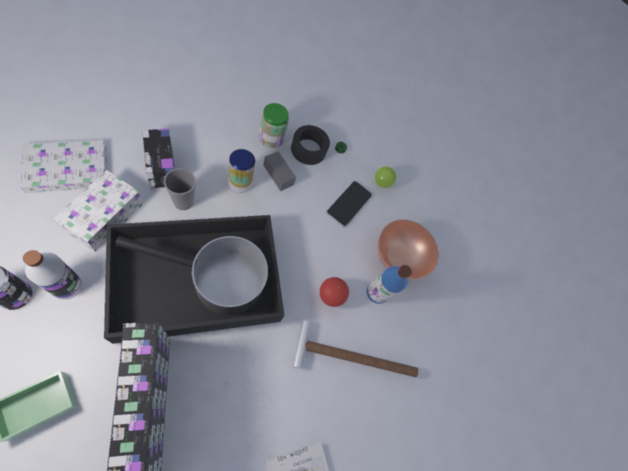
What distance is the bottle near 388,283 from the camera at, in centimetres? Tell me briefly. -> Looks like 94.0 cm.
Which lies at the greater depth: the box near 99,209 or point 585,68? Tell me briefly. -> Point 585,68.
How far is the box near 99,209 located from the bottle near 388,283, in centimetres? Tell me briefly. -> They're about 70.4 cm apart.
Work out how far the cup near 180,184 is from the camera's viewpoint. [centimetres] Tell me briefly. -> Looks like 102.6 cm.
